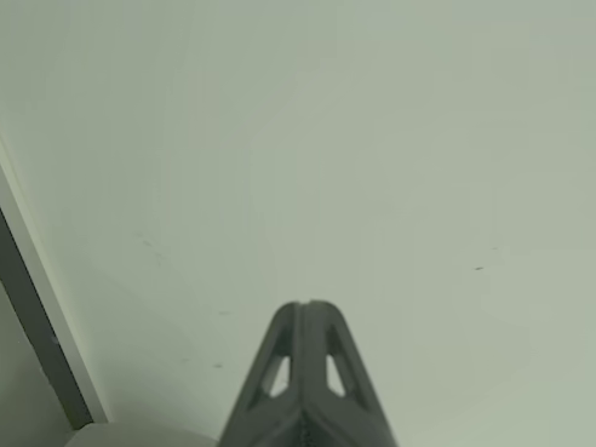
> Depth estimate for the point at column 125, row 183, please. No need to be exact. Use a full sentence.
The camera sees the point at column 125, row 183 at a depth of 0.67 m.
> Let me check the distance from the point at column 125, row 183 to the point at column 298, row 290. No need to be exact. Use a full sentence.
The distance from the point at column 125, row 183 to the point at column 298, row 290 is 0.24 m.
> Depth reading at the point at column 562, row 396? No need to be exact. Use a full sentence.
The estimated depth of the point at column 562, row 396 from the camera is 0.76 m.
> Can you estimate how far the point at column 4, row 235 is from the point at column 41, row 294? No need to be exact. Use a full sentence.
The vector from the point at column 41, row 294 to the point at column 4, row 235 has a length of 0.09 m.
> Say the depth of the point at column 4, row 235. No need to be exact. Use a full sentence.
The point at column 4, row 235 sits 0.70 m from the camera.
> Measure the straight-line distance from the point at column 339, row 254 to the point at column 562, row 396. No need to be exact. Use a full sentence.
The point at column 562, row 396 lies at a distance from the point at column 339, row 254 of about 0.37 m.
> How far is the point at column 298, row 290 from where the picture was taken? No need to be exact. Use a full sentence.
The picture puts the point at column 298, row 290 at a depth of 0.71 m.
